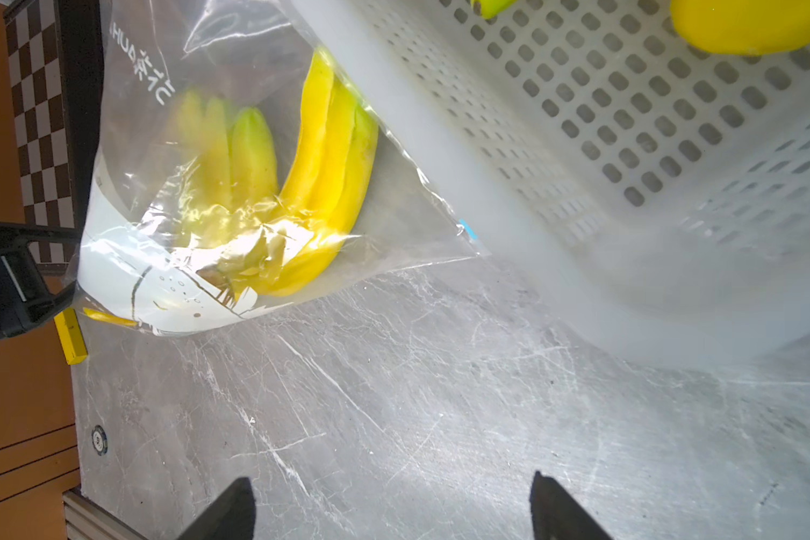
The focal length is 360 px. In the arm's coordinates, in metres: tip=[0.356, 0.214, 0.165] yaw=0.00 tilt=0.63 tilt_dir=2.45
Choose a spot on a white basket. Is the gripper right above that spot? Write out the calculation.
White basket: pixel (693, 190)
Spot straight below the gripper: (515, 360)
Gap right in the picture ~ 0.082 m
Gap up in the picture ~ 0.090 m
Picture right, in the arm's axes = (cos(yaw), sin(yaw)) = (cos(0.00), sin(0.00)) = (1.000, 0.000)
Picture up, in the arm's axes = (-sin(yaw), cos(yaw)) = (0.000, 1.000)
Move = gap right * picture right + gap up * picture up = 0.082 * (1.000, 0.000) + 0.090 * (0.000, 1.000) = (0.082, 0.090) m
Goal = tip + move = (0.356, 0.214) + (0.082, 0.090) = (0.438, 0.304) m
Length of the move = sqrt(0.082**2 + 0.090**2) = 0.122 m
Lined up (within 0.02 m)? 0.122 >= 0.02, so no
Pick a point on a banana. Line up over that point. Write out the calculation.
Banana: pixel (493, 5)
Spot straight below the gripper: (515, 360)
Gap right in the picture ~ -0.004 m
Gap up in the picture ~ 0.169 m
Picture right, in the arm's axes = (cos(yaw), sin(yaw)) = (cos(0.00), sin(0.00)) = (1.000, 0.000)
Picture up, in the arm's axes = (-sin(yaw), cos(yaw)) = (0.000, 1.000)
Move = gap right * picture right + gap up * picture up = -0.004 * (1.000, 0.000) + 0.169 * (0.000, 1.000) = (-0.004, 0.169) m
Goal = tip + move = (0.356, 0.214) + (-0.004, 0.169) = (0.352, 0.383) m
Length of the move = sqrt((-0.004)**2 + 0.169**2) = 0.169 m
Lined up to begin with (within 0.02 m)? 0.169 >= 0.02, so no
